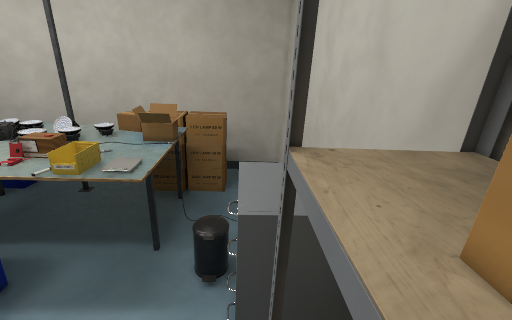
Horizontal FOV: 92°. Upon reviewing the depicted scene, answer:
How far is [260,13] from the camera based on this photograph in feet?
9.549

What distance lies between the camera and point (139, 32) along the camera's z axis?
2.912m

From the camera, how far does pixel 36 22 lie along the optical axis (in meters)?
2.821

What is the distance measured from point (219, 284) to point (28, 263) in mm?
1381

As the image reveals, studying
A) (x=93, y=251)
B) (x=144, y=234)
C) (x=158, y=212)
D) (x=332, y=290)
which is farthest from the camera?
(x=158, y=212)

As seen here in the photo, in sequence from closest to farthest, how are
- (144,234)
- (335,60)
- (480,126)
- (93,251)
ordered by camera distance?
(480,126) < (335,60) < (93,251) < (144,234)

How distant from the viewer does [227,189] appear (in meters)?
2.972

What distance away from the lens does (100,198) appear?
8.657 ft

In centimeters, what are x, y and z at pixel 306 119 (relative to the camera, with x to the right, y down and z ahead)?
(43.6, -34.9, 214.0)

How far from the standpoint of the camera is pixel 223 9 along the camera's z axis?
287.6 cm

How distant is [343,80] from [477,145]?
0.913m

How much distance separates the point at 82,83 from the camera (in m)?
3.075

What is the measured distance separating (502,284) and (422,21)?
2.853 ft

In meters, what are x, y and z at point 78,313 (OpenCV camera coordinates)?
(-1.031, 0.892, 1.442)

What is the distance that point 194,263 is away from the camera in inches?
69.85

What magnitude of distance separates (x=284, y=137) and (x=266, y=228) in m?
2.382

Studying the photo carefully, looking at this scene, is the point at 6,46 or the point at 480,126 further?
the point at 6,46

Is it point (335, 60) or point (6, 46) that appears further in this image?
point (6, 46)

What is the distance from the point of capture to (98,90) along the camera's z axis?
3.113 m

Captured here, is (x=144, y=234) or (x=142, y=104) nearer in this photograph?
(x=144, y=234)

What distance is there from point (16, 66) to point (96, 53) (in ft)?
3.186

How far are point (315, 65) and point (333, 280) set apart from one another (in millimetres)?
1542

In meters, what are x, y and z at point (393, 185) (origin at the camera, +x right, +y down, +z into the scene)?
(0.212, 0.039, 0.383)
